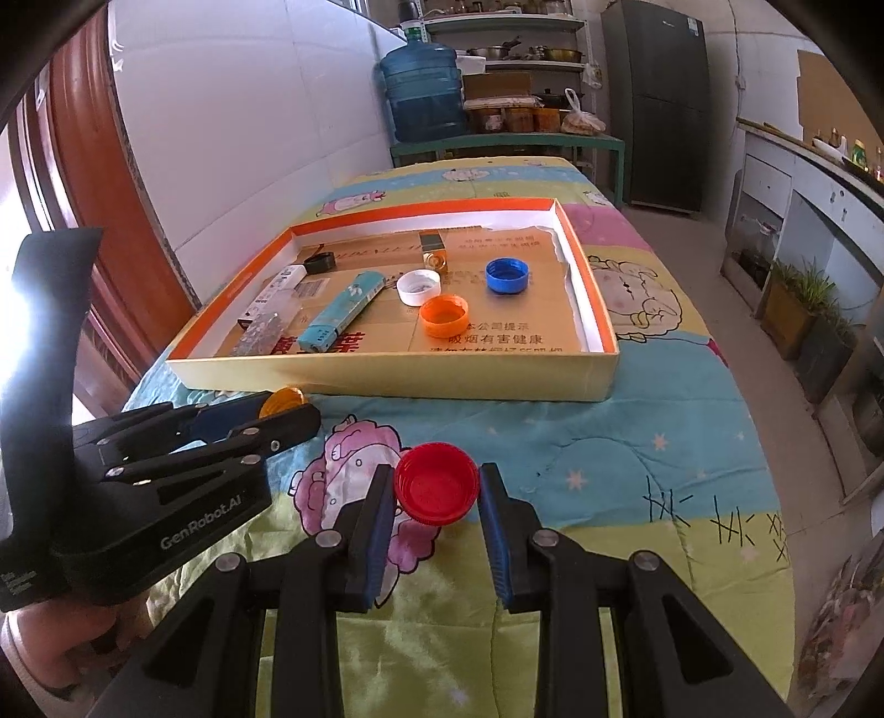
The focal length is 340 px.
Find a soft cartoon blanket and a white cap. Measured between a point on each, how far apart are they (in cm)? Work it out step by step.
Soft cartoon blanket: pixel (661, 467), depth ≈ 12.9 cm
White cap: pixel (419, 285), depth ≈ 24.0 cm
Difference in the image plane ≈ 16.2 cm
Depth difference = 24.0 − 12.9 = 11.1 cm
Straight-line distance = √(difference in the image plane² + depth difference²) = √(16.2² + 11.1²) = 19.6 cm
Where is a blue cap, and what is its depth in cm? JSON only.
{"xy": [504, 275], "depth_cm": 23.3}
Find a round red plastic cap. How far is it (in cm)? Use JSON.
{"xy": [434, 479], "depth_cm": 12.4}
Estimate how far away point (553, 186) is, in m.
0.420
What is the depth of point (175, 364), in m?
0.195
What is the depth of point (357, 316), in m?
0.236
